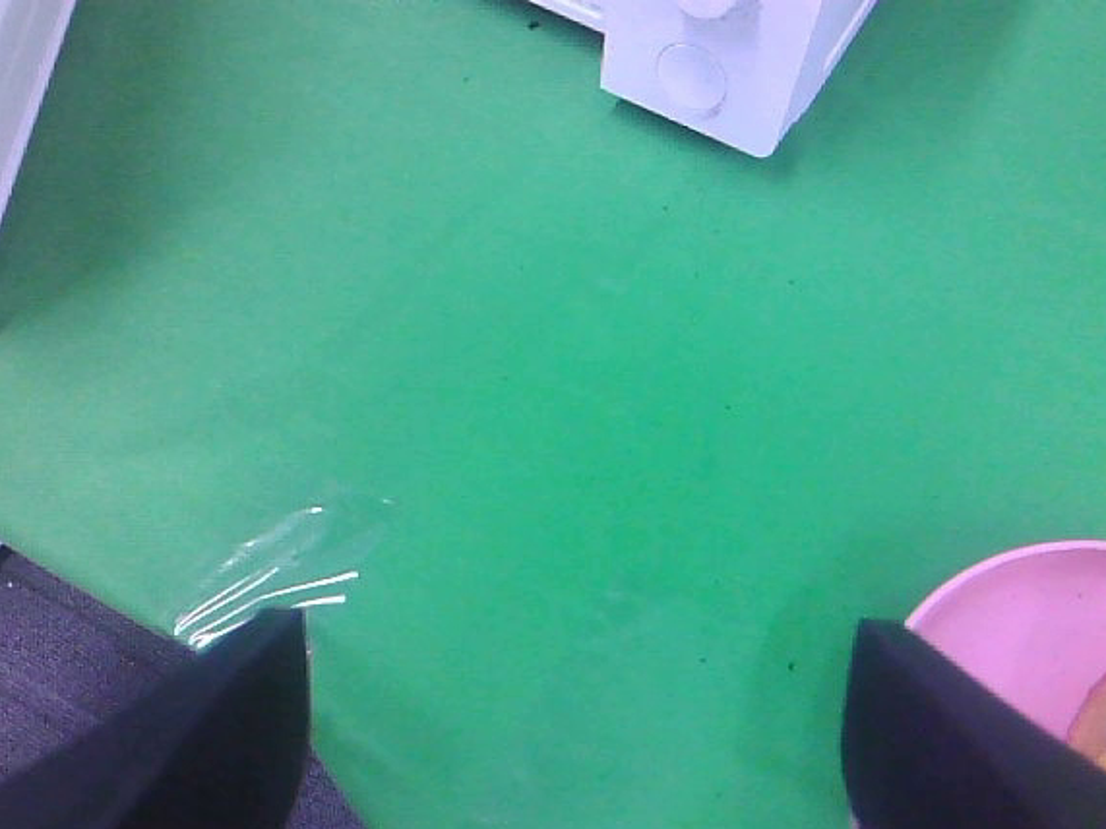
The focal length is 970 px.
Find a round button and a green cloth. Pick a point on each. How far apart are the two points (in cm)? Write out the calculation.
Round button: pixel (690, 72), depth: about 43.6 cm
Green cloth: pixel (686, 401), depth: about 41.5 cm
Gap across the image: about 14.8 cm
Depth gap = 43.6 - 41.5 = 2.1 cm
Straight-line distance = sqrt(gap across the image^2 + depth gap^2) = sqrt(14.8^2 + 2.1^2) = 14.9 cm
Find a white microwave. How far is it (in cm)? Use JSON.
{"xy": [733, 68], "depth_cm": 42.3}
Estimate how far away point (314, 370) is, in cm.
41.5
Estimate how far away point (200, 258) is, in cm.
44.0
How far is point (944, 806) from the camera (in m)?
0.095
